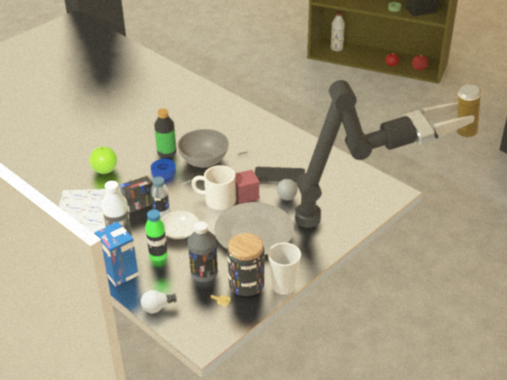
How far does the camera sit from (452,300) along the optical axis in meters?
2.808

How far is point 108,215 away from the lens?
78.60 inches

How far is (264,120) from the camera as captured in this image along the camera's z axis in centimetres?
250.5

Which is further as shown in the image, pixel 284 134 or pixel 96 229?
pixel 284 134

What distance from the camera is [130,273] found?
77.95 inches

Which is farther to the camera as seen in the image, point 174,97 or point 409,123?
point 174,97

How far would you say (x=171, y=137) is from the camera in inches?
91.76

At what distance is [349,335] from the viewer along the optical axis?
2695mm

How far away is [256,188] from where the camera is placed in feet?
7.193

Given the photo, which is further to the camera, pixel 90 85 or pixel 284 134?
pixel 90 85

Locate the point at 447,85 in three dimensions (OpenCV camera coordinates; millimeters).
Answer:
(919, -496, 3862)

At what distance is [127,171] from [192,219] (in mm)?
301

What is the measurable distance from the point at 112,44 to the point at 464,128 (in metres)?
1.368

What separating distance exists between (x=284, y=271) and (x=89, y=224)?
562 millimetres

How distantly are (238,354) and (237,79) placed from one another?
1666 millimetres

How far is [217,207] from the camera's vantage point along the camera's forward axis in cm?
218.1

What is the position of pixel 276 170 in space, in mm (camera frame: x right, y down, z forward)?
(66, -55, 2301)

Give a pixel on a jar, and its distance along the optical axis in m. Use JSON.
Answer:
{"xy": [245, 264], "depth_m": 1.870}
